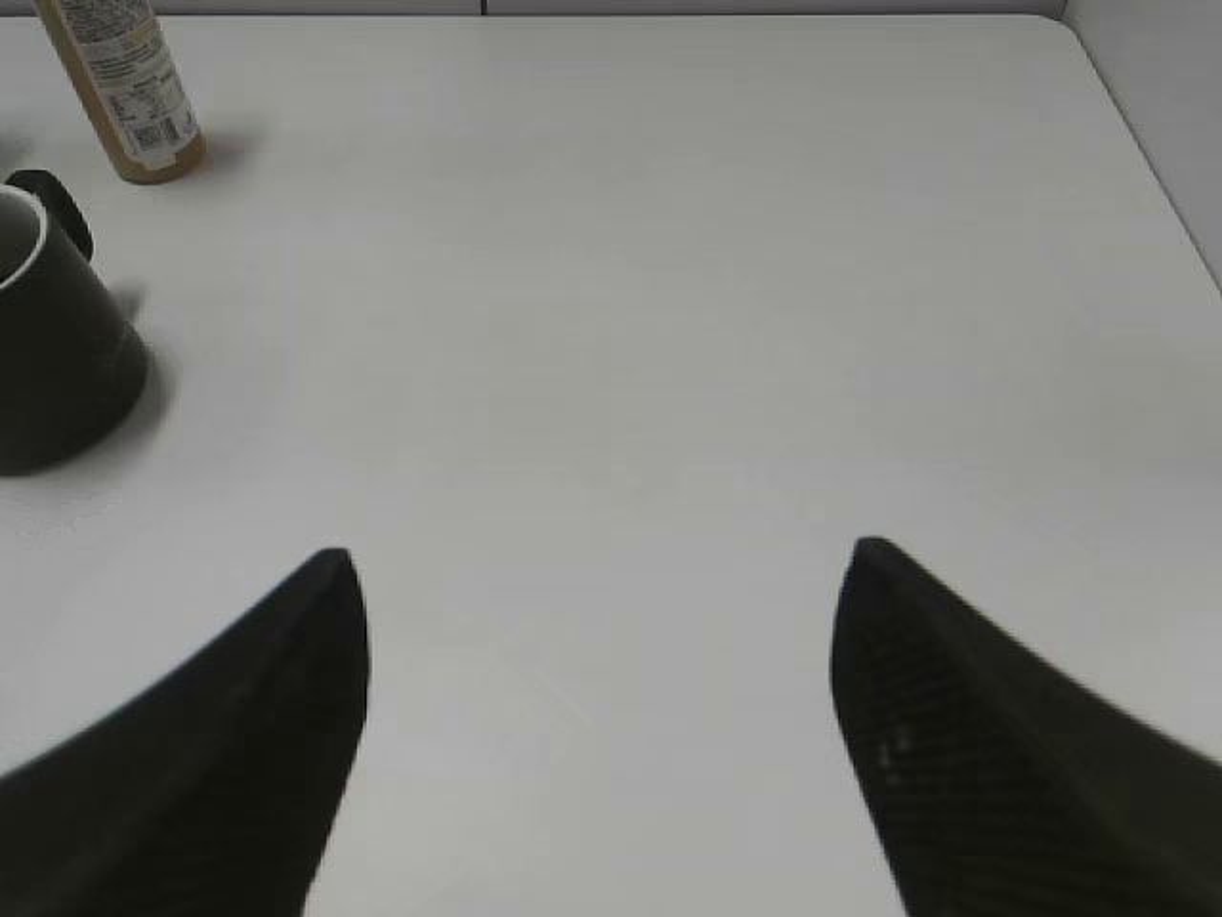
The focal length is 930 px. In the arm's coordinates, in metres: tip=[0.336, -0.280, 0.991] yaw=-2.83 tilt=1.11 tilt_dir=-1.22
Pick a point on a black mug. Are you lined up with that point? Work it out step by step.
Black mug: at (73, 362)
Where the gripper would land if lowered vertically: below the picture
Gap right in the picture ≈ -0.219 m
Gap up in the picture ≈ 0.205 m
Picture right, in the arm's axes = (cos(yaw), sin(yaw)) = (cos(-2.83), sin(-2.83)) = (-0.952, -0.307)
Picture up, in the arm's axes = (-sin(yaw), cos(yaw)) = (0.307, -0.952)
Move = gap right × picture right + gap up × picture up = -0.219 × (-0.952, -0.307) + 0.205 × (0.307, -0.952) = (0.271, -0.128) m
Target = tip + move = (0.336, -0.280) + (0.271, -0.128) = (0.607, -0.408) m
Length of the move = √(0.271² + (-0.128)²) = 0.300 m
Lined up (within 0.02 m)? 0.300 ≥ 0.02, so no
